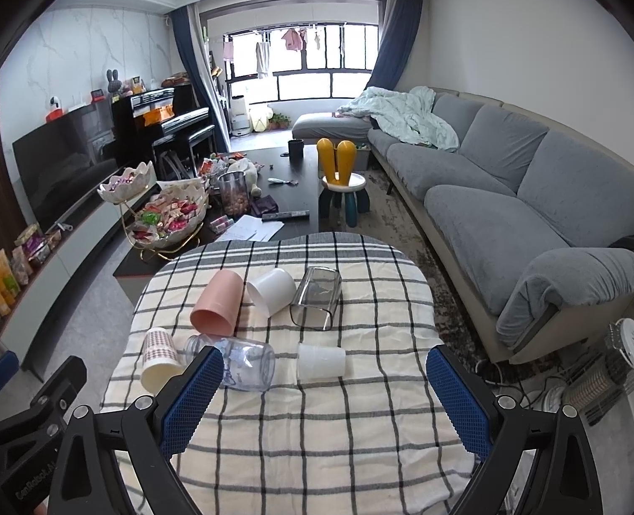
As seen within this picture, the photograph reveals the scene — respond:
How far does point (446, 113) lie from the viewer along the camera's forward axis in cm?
181.5

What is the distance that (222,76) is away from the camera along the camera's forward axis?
3451 mm

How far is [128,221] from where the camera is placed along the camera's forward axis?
1.67 meters

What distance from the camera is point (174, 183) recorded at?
80.4 centimetres

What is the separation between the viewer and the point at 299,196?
97.9 centimetres

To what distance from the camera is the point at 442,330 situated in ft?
3.05

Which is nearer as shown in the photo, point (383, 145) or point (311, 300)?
point (311, 300)

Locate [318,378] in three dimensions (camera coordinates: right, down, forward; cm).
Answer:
(0.1, 16.9, 33.4)

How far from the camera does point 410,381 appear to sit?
318 millimetres

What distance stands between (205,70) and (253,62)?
1.44 metres

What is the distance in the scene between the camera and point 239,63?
11.327 feet

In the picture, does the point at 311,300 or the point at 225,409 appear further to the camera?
the point at 311,300

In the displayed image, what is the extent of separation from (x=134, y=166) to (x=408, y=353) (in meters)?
2.56

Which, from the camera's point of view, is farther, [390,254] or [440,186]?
[440,186]

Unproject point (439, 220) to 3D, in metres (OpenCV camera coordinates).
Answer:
(0.502, -0.159, 0.972)

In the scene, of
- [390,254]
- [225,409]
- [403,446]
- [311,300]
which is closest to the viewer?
[403,446]

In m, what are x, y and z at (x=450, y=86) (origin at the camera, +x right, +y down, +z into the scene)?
(1.403, -1.892, 2.068)

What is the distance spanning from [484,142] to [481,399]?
6.022ft

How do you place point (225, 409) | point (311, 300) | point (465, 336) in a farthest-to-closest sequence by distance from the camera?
point (465, 336) → point (311, 300) → point (225, 409)

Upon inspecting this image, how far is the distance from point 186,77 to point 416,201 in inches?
126.78

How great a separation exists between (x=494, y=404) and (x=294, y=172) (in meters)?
1.26

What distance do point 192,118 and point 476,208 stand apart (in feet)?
9.27

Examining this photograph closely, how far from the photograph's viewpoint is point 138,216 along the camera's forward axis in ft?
2.31
